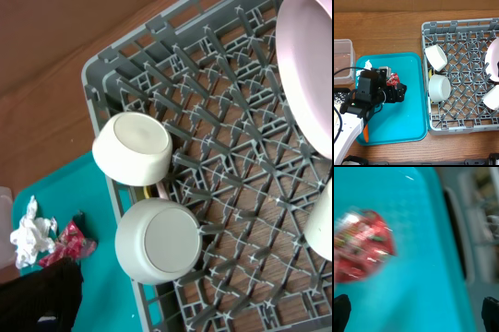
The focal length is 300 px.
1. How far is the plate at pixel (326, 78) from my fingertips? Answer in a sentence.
Distance from the claw tips to the plate at pixel (326, 78) is estimated at 0.309 m.
